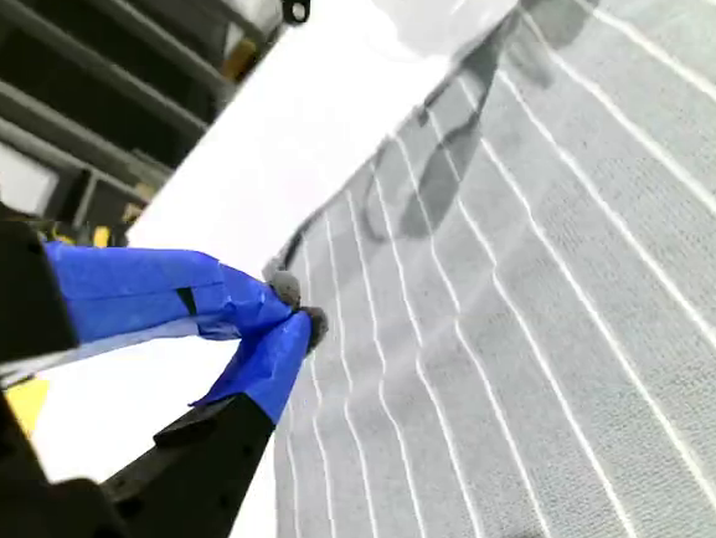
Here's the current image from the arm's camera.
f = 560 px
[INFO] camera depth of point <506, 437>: 21 cm
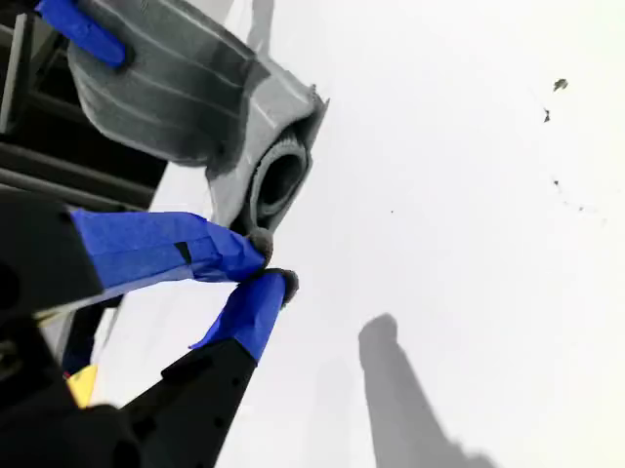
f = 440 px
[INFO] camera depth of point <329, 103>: 24 cm
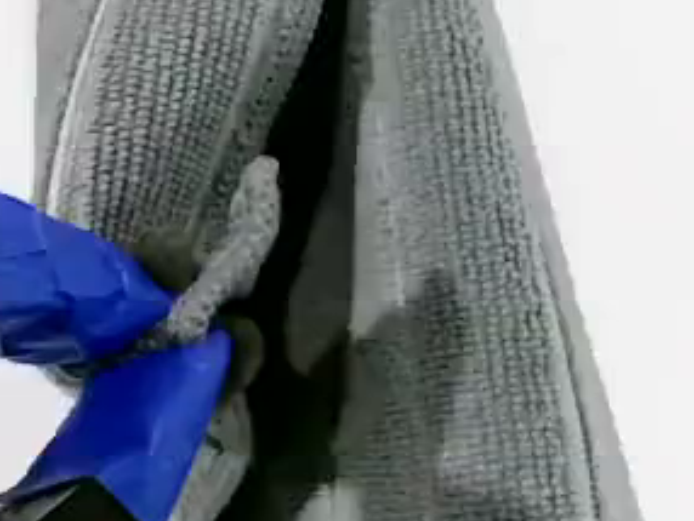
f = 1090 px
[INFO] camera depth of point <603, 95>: 18 cm
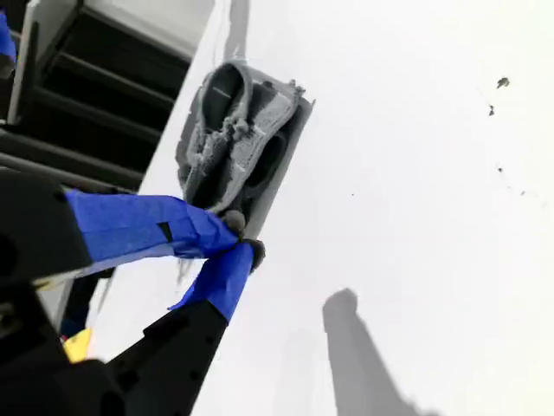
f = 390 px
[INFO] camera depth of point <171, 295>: 33 cm
